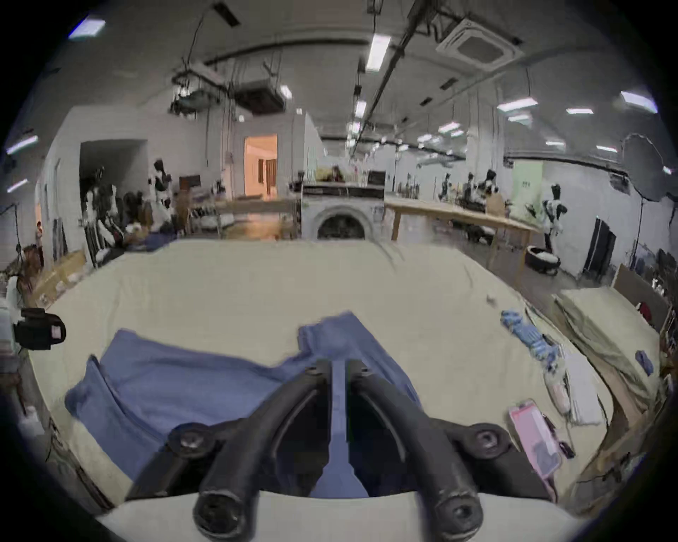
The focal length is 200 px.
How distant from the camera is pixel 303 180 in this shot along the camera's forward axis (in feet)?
8.53

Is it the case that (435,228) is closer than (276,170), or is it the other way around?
(435,228)

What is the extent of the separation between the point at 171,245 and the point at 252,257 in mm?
620

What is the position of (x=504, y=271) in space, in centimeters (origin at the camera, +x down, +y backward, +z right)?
(0.6, -229.0, 242.8)

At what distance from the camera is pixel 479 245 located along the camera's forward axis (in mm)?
3372

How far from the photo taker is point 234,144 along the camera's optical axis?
16.451 feet

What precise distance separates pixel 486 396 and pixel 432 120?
949.2 cm

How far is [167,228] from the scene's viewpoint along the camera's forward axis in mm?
2654

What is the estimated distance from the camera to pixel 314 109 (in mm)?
6380

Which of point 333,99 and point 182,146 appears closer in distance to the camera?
point 182,146

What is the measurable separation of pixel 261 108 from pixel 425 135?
21.250 ft

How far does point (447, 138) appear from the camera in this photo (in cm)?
614.0

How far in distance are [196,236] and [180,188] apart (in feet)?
6.69

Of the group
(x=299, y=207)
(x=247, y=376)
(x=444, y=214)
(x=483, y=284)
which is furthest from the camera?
(x=299, y=207)

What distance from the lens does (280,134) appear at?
508.1cm

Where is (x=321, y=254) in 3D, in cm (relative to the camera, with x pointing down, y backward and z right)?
(-6.9, -82.1, -7.3)

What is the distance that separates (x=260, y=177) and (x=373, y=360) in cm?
725.2

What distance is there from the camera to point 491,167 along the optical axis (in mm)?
4518

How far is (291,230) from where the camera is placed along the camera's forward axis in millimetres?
1744

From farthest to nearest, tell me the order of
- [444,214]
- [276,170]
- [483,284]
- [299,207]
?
[276,170] > [299,207] > [444,214] > [483,284]

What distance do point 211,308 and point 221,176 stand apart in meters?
6.21

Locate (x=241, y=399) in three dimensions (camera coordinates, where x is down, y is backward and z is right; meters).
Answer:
(0.195, -0.242, -0.148)

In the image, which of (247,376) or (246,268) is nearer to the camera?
(247,376)
